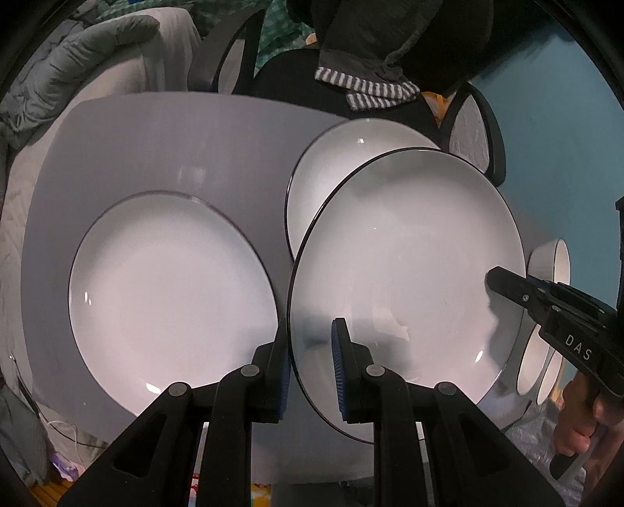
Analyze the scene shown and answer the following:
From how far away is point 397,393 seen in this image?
0.063 meters

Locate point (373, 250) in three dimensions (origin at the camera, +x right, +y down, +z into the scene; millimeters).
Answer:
(35, -6, 127)

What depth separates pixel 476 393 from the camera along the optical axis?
12.0cm

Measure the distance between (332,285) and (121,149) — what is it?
0.681 feet

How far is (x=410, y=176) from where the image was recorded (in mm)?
115

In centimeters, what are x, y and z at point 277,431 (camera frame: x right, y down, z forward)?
(-2.7, 14.4, 16.5)

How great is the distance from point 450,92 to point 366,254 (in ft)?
3.666

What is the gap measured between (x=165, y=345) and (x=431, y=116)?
0.676 m

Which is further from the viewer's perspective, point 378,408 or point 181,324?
point 181,324

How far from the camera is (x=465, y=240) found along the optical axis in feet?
0.445

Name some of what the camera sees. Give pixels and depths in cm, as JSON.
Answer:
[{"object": "white black-rimmed plate", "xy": [410, 273], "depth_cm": 13.4}, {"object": "grey table", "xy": [176, 148], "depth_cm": 15.4}]

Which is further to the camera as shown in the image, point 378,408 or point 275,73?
point 275,73

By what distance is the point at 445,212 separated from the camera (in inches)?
5.08

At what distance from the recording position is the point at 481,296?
0.139 metres

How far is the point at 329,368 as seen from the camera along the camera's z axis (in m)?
0.121

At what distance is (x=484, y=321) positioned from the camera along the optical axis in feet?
0.454

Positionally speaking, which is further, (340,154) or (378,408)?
(340,154)

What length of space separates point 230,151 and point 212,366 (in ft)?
0.517
